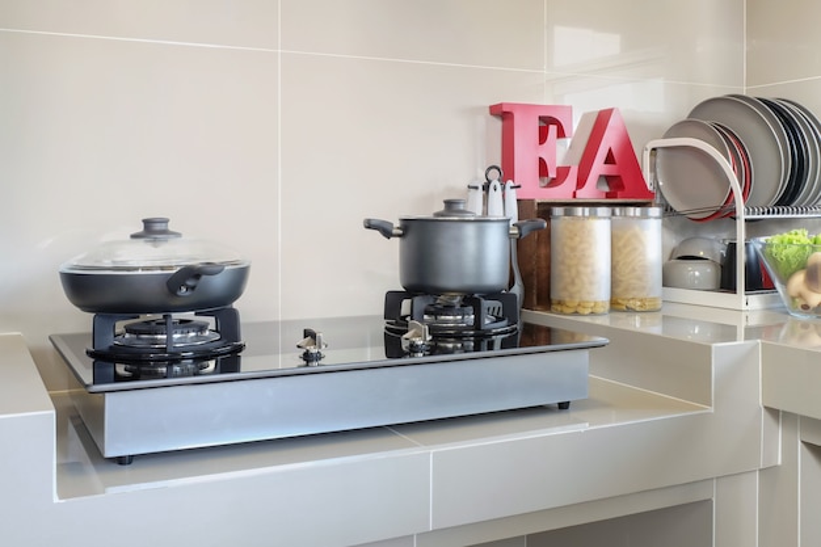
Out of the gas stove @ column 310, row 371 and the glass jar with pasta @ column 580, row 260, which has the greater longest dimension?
the gas stove
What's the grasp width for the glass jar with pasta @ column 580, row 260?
0.10 m
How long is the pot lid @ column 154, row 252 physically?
0.27 m
